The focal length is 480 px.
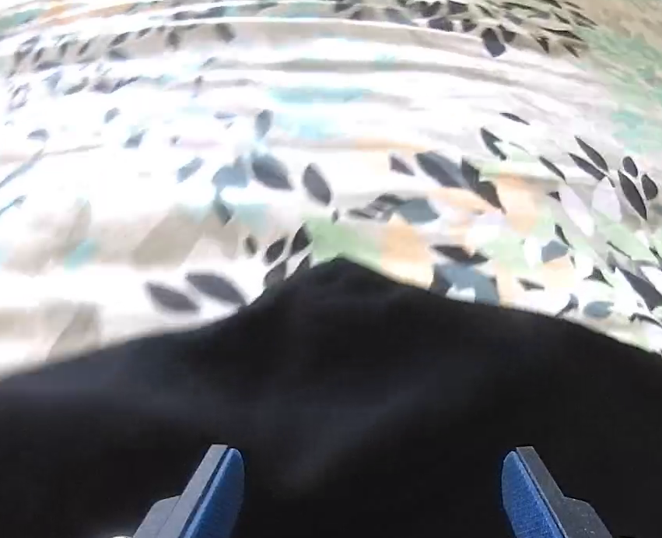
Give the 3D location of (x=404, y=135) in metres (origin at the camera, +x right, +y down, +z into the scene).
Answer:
(0.048, -0.091, 0.313)

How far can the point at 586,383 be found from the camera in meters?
0.183

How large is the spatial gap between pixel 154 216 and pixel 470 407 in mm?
189

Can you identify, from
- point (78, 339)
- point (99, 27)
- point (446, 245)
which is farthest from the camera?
point (99, 27)

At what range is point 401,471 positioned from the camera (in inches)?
6.38

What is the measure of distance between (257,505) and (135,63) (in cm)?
34.9

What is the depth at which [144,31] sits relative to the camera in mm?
381

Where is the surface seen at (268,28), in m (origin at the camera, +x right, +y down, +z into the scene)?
(-0.058, -0.215, 0.388)

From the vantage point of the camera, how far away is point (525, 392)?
17.9 centimetres

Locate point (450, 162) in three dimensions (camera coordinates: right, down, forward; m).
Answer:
(0.077, -0.071, 0.303)

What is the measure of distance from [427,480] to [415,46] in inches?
14.40

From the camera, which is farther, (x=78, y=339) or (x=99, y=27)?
(x=99, y=27)

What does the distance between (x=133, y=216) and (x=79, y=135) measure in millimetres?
104

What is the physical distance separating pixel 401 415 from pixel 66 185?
0.792 ft

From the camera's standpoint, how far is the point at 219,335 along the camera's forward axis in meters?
0.183

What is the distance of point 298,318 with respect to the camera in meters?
0.192

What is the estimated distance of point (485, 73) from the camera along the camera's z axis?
0.384 m

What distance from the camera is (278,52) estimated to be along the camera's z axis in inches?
14.31

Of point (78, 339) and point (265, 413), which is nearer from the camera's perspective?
point (265, 413)

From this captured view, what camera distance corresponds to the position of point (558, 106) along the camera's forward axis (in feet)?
1.220

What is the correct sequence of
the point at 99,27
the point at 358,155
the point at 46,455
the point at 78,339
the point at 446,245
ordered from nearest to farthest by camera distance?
1. the point at 46,455
2. the point at 78,339
3. the point at 446,245
4. the point at 358,155
5. the point at 99,27

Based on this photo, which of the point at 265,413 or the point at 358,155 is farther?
the point at 358,155

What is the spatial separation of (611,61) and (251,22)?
410mm
